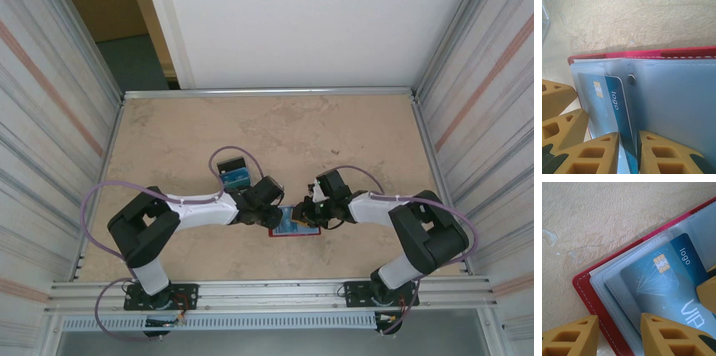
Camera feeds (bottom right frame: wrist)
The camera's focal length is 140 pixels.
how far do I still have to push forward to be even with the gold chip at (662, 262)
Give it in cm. approx. 1.8 centimetres
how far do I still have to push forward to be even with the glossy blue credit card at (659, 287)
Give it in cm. approx. 1.1 centimetres
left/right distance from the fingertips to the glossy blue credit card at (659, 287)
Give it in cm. right: 2.7 centimetres
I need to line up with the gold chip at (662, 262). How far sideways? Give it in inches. right: 1.1 inches
